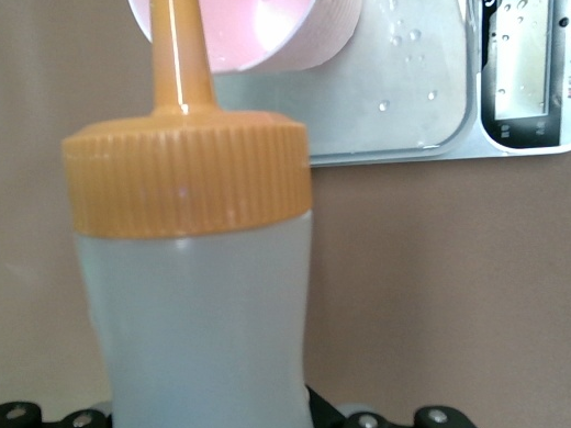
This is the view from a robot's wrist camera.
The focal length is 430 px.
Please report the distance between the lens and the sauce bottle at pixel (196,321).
8.3 cm
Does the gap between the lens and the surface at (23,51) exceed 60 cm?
No
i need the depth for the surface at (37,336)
40.4 cm
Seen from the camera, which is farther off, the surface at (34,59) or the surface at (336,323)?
The surface at (34,59)
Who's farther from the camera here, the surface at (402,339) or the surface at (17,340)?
The surface at (17,340)
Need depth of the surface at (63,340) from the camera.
39.0 cm
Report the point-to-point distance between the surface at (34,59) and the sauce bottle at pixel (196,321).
33.2 cm
